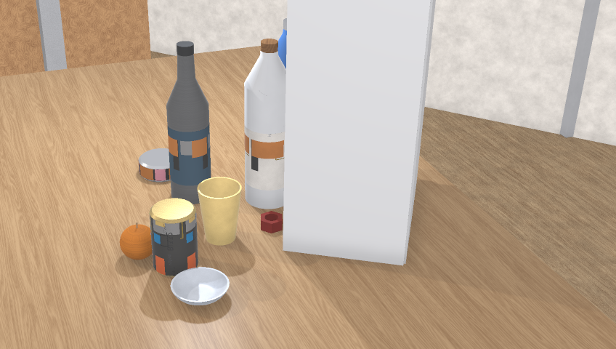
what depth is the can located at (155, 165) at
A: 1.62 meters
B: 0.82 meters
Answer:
A
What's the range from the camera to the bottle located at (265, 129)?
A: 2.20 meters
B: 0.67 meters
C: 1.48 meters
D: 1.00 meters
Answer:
C
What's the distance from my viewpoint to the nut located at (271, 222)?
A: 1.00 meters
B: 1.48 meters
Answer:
B
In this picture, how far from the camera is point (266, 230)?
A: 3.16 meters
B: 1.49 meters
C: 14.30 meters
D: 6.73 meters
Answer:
B
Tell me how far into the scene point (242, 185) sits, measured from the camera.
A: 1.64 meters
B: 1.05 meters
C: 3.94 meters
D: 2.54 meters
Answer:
A
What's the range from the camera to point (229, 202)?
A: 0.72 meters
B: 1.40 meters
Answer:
B
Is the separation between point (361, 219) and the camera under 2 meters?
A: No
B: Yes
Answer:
B
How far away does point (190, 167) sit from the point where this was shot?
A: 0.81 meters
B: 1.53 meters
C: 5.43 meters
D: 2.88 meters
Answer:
B
